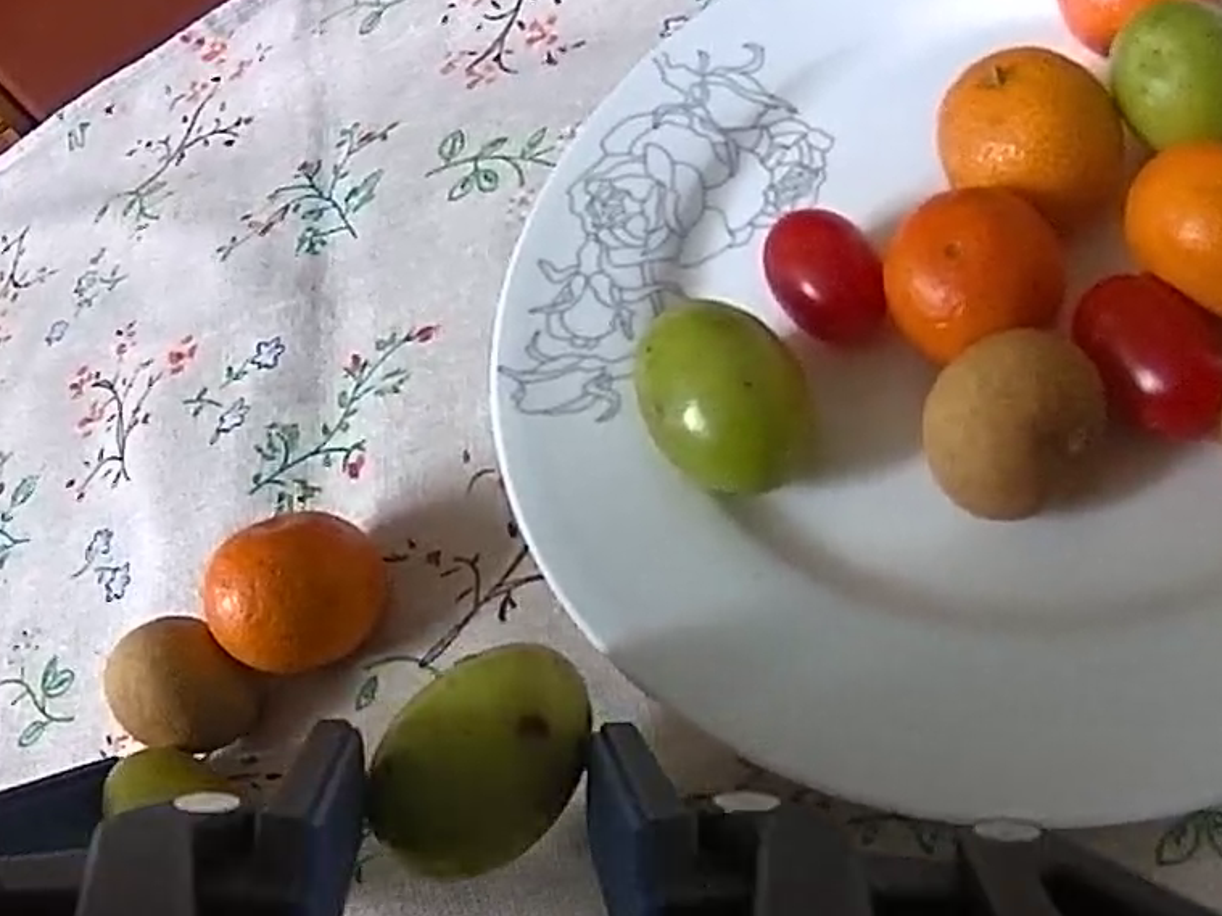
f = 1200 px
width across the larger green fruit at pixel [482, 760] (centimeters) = 3.2
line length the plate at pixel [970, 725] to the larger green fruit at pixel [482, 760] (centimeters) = 6.8
